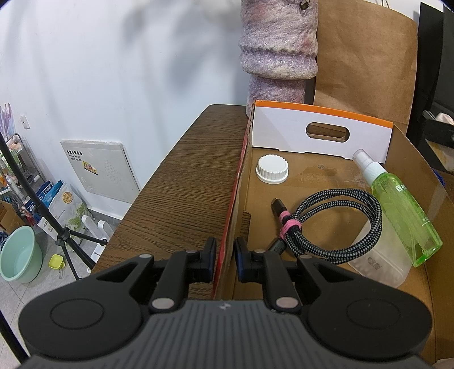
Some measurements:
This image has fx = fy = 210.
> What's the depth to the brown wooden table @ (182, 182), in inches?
10.4
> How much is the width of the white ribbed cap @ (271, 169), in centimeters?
3.9
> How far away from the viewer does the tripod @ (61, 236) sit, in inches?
19.8
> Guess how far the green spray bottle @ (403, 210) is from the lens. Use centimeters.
12.6
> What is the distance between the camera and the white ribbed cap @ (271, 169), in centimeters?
24.4
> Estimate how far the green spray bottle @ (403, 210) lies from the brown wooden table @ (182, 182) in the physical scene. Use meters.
0.243
